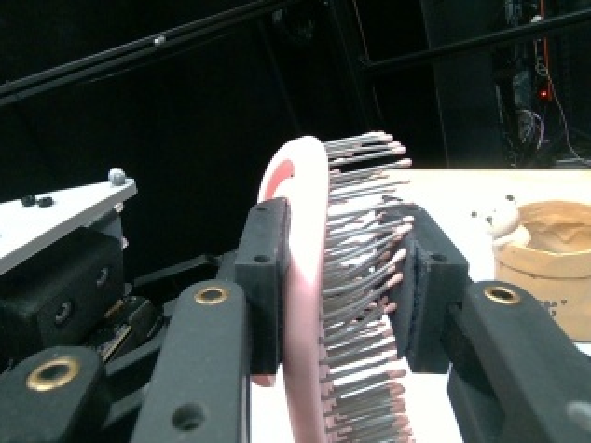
In terms of depth, which comes first from the camera: the surface at <381, 341> or the surface at <226, 107>?
=> the surface at <381, 341>
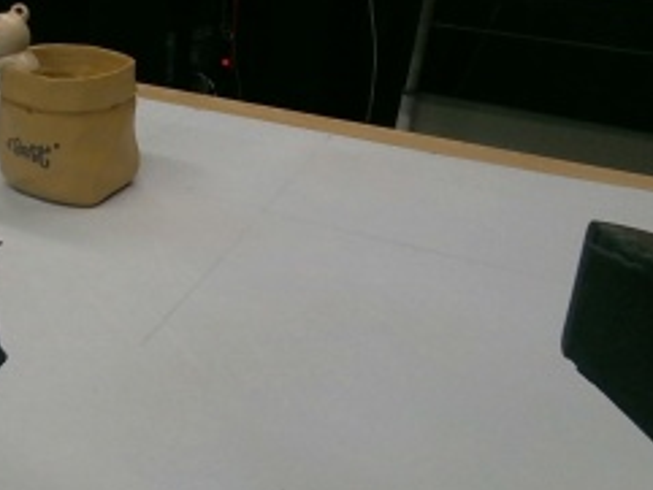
In terms of depth, which comes first from the camera: the surface at <296, 288> or the surface at <548, 79>?
=> the surface at <296, 288>
